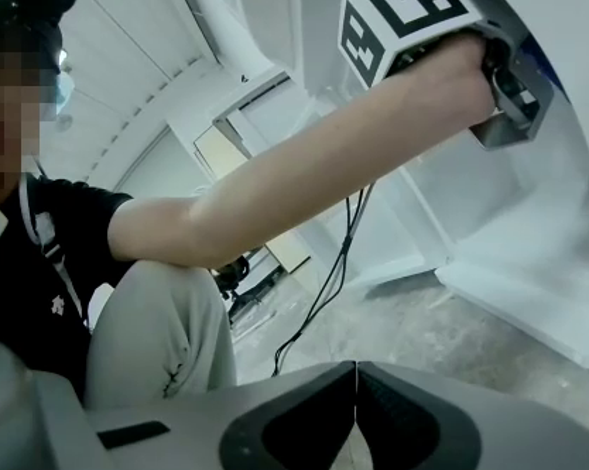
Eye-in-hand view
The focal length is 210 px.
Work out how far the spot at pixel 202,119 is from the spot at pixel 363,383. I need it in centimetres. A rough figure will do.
319 cm.
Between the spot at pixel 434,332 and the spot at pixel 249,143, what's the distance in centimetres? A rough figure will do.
79 cm.
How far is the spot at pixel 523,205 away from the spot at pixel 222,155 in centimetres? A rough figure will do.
259 cm.
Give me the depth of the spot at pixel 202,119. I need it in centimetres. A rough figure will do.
261 cm.
